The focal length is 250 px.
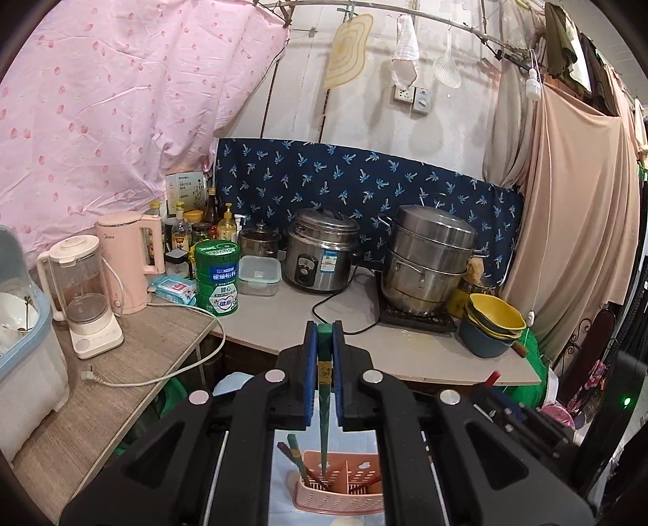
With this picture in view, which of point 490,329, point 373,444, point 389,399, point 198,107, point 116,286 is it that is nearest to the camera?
point 389,399

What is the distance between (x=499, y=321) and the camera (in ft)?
2.345

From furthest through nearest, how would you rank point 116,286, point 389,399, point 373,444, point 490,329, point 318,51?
point 318,51 > point 490,329 > point 116,286 > point 373,444 > point 389,399

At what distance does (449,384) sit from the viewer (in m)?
0.567

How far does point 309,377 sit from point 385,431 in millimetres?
36

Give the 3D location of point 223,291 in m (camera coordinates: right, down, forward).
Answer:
(-0.268, 0.077, 0.620)

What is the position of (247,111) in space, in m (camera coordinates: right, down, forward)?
(-0.380, -0.746, 1.026)

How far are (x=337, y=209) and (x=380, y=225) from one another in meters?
0.196

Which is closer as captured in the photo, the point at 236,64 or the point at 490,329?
the point at 490,329

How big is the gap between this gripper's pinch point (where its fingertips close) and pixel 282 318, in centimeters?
60.3

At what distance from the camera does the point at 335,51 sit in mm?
743

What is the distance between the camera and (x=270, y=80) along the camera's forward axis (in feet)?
3.150

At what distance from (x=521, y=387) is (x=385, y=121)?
127.1cm

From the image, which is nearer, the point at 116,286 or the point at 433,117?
the point at 116,286

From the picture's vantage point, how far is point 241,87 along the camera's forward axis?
2.838 ft

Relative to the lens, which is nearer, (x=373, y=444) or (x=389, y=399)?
(x=389, y=399)

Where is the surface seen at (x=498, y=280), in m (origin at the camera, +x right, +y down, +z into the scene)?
(0.772, 0.080, 0.909)

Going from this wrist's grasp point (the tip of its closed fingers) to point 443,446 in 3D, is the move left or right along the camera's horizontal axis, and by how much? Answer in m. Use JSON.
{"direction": "right", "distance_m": 0.034}

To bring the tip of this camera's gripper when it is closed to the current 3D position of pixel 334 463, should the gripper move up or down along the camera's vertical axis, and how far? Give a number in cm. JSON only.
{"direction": "down", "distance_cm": 24.9}

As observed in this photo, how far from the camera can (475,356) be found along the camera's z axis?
0.661 metres

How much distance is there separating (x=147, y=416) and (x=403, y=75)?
1392mm

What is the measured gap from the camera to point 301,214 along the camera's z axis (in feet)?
2.731

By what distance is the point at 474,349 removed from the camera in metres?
0.666

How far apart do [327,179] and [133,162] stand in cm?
75.0

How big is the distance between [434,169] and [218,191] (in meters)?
0.982

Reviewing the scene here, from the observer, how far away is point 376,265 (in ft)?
3.760

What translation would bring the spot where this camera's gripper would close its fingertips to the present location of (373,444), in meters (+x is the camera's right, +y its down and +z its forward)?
(0.099, 0.330, 0.263)
